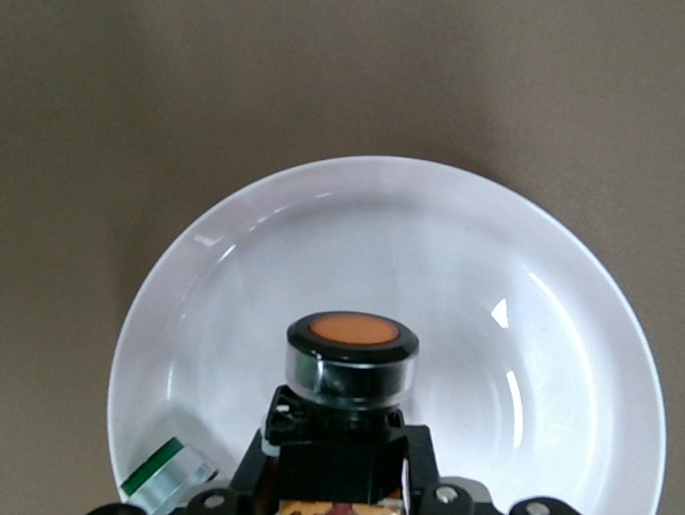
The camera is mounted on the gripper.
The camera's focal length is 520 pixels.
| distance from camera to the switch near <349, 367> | 121 mm |
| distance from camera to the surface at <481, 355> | 176 mm |
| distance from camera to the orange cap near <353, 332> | 135 mm |
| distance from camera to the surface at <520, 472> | 176 mm |
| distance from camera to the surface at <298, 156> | 185 mm |
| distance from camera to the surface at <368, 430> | 131 mm |
